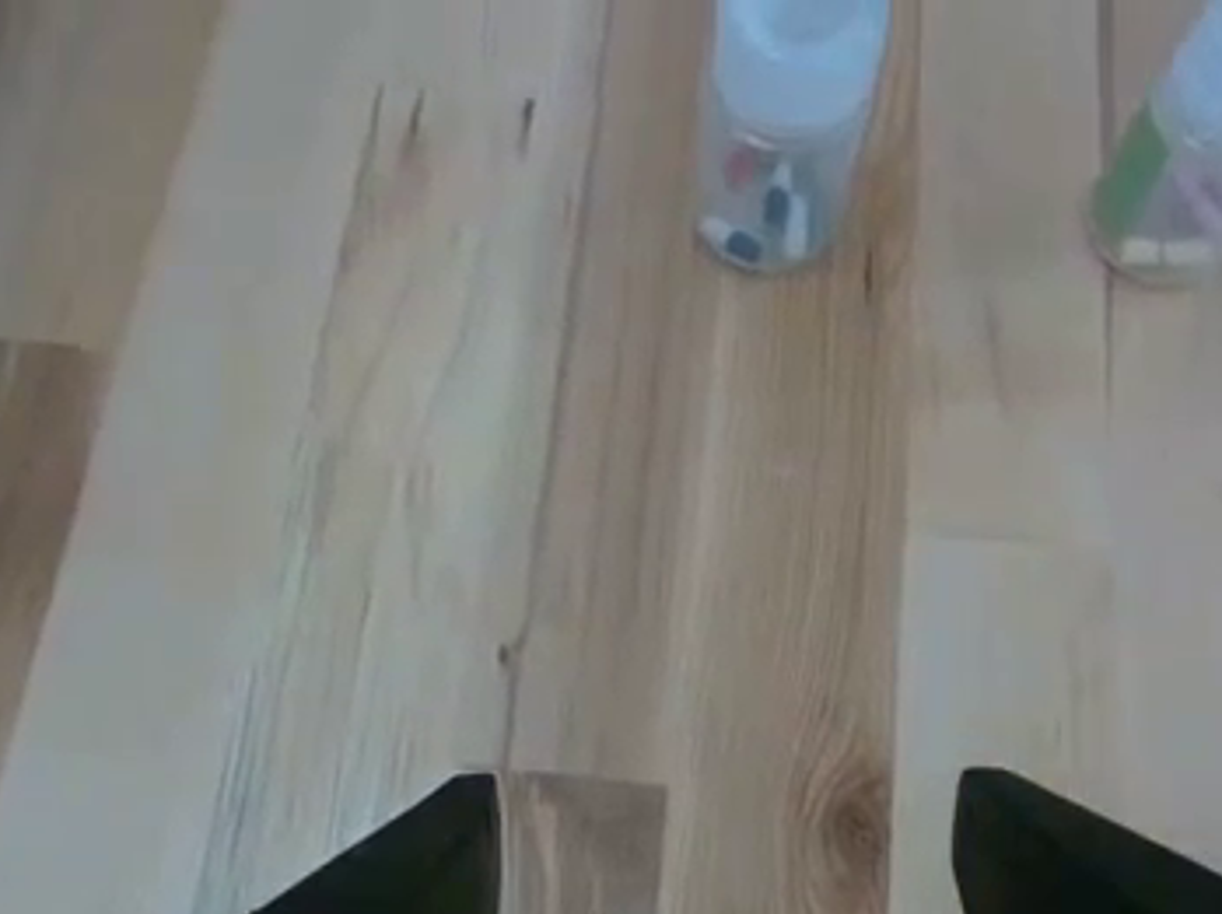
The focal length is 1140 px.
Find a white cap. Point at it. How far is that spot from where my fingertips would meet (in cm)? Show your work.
Where the fingertips would meet: at (729, 827), depth: about 11.0 cm
White cap: at (828, 85), depth: about 21.0 cm
Ahead = object depth - fingertip depth = 21.0 - 11.0 = 10.0 cm
Right of the fingertips: about 2.8 cm
Down from the fingertips: about -12.0 cm
Straight-line distance = sqrt(ahead^2 + right^2 + down^2) = sqrt(10.0^2 + 2.8^2 + (-12.0)^2) = 15.9 cm
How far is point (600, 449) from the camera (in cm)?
24.8
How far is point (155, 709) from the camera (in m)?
0.230
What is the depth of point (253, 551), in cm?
24.1
